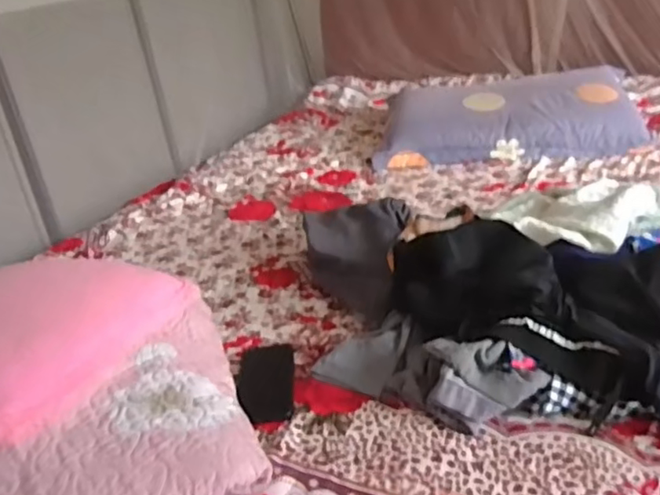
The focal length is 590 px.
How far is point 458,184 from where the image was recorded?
138.4cm

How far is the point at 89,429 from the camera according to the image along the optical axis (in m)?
0.661

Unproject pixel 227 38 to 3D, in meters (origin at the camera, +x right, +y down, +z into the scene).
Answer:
(-0.351, -0.719, 2.035)

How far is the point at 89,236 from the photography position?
129.7 centimetres

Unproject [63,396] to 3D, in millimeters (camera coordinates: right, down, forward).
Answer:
(-311, 174, 692)

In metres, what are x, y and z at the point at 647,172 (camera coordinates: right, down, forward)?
(0.713, -0.168, 1.329)

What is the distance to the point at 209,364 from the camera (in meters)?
0.837

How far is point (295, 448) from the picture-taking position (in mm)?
720

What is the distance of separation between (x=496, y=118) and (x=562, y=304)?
33.23 inches

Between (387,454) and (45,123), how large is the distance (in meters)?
1.333

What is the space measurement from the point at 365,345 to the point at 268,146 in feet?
3.404

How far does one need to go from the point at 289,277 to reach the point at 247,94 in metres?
1.245

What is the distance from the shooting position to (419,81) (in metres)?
1.971

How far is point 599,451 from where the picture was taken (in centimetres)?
67.5

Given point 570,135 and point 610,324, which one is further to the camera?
point 570,135

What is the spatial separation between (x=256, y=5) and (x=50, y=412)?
5.728 feet

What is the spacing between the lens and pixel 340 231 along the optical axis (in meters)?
1.065

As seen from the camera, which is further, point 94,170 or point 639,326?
point 94,170

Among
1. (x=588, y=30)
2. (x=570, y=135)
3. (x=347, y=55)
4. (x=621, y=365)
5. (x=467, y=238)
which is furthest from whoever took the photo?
(x=347, y=55)

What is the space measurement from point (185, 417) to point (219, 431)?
4.7 centimetres

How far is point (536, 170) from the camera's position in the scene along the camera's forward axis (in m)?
1.387

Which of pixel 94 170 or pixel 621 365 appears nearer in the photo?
pixel 621 365

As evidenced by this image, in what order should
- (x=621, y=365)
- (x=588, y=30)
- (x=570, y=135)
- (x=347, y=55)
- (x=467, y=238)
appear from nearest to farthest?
(x=621, y=365)
(x=467, y=238)
(x=570, y=135)
(x=588, y=30)
(x=347, y=55)
